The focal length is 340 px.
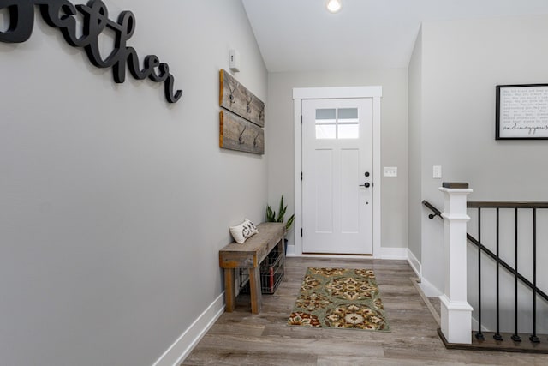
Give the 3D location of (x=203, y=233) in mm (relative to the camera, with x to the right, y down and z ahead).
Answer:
(-469, 336, 2264)

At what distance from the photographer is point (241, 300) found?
284 cm

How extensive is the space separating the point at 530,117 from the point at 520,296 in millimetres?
1627

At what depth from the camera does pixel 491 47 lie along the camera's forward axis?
10.2ft

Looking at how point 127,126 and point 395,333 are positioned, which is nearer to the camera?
point 127,126

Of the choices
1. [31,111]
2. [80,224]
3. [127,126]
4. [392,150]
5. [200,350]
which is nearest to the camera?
[31,111]

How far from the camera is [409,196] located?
390 cm

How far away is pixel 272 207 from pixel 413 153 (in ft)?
5.81

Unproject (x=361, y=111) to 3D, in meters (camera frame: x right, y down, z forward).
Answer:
(1.06, -0.87, 4.12)

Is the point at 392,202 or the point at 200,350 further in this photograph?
the point at 392,202

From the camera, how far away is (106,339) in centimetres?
132

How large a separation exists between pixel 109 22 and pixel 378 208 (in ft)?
11.5

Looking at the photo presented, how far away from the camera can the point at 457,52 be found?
316cm

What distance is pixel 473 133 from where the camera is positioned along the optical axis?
10.4 feet

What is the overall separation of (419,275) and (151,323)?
2621 millimetres

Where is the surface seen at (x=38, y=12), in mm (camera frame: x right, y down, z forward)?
(-698, -506, 1012)

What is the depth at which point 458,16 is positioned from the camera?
311cm

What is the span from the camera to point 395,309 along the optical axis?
8.55 feet

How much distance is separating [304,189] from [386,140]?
1146 millimetres

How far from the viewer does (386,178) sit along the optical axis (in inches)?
161

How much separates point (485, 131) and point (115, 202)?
319 cm

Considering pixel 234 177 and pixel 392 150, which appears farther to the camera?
pixel 392 150

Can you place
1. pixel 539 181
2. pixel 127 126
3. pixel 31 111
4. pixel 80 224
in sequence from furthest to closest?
1. pixel 539 181
2. pixel 127 126
3. pixel 80 224
4. pixel 31 111
